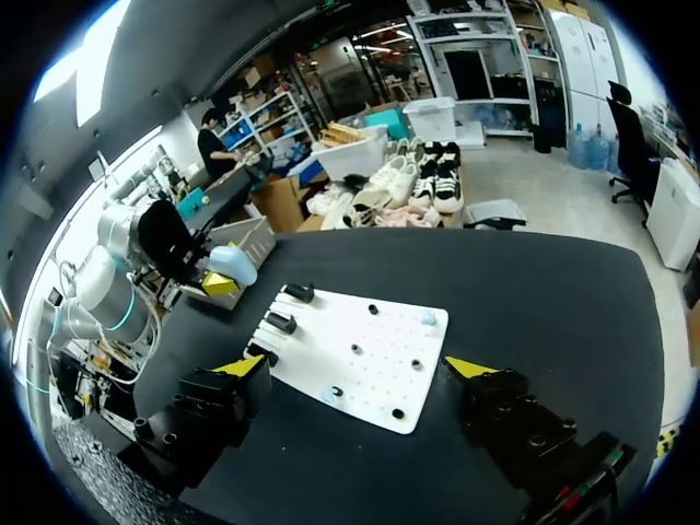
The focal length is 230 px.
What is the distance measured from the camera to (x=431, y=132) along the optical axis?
1.104 metres

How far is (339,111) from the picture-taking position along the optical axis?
309.3cm

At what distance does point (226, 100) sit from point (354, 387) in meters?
5.779

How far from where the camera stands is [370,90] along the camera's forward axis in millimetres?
3283

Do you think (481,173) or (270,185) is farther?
(481,173)

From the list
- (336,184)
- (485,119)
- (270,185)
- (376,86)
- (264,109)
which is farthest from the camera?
(376,86)

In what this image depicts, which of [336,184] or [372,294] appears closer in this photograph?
[372,294]

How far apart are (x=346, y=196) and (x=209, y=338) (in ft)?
2.678

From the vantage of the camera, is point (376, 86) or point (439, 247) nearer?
point (439, 247)

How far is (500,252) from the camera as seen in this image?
1.005 ft

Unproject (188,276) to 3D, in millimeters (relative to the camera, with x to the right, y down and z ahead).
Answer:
(-198, 2, 224)

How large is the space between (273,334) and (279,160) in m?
3.880

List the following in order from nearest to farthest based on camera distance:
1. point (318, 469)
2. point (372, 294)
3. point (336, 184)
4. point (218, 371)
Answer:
1. point (218, 371)
2. point (318, 469)
3. point (372, 294)
4. point (336, 184)

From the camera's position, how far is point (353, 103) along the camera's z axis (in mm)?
3182

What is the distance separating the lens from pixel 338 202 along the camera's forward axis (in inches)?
39.56

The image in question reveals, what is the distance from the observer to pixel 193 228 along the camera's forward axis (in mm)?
1294

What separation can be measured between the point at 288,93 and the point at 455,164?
3041 mm

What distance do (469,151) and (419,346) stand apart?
2.739 meters

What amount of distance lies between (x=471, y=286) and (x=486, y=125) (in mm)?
3001

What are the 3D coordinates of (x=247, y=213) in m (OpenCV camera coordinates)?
(-0.769, -0.437, 1.493)

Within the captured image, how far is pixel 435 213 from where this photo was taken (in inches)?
26.80

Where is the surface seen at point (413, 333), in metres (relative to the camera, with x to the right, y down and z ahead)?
(0.073, 0.072, 0.273)

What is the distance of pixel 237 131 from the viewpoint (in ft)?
11.832
